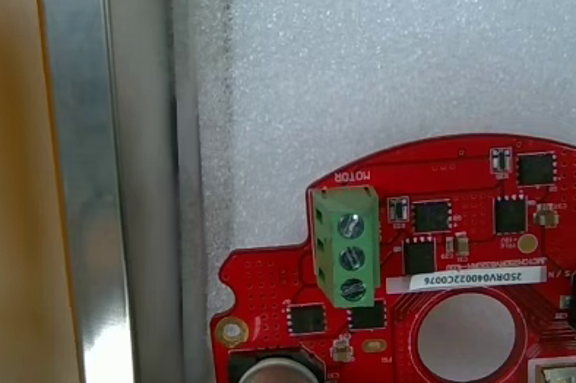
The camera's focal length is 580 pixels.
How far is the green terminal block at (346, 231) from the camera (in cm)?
10.6
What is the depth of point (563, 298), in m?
0.111
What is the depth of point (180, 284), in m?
0.128
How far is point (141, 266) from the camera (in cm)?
11.3
